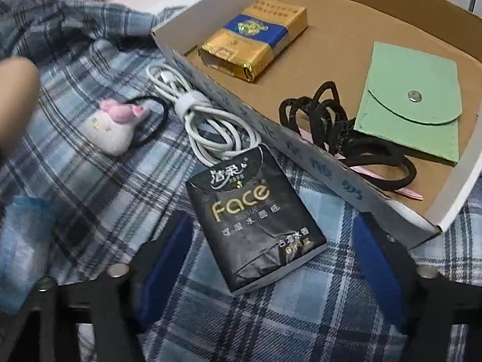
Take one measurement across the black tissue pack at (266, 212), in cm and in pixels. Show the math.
Actual span ≈ 4.7 cm
Endpoints: (207, 241), (299, 197)
Apparent span = √((299 − 207)² + (241 − 197)²) = 102 px
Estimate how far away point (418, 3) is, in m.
0.20
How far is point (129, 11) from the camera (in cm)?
23.9
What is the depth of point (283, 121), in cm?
16.2
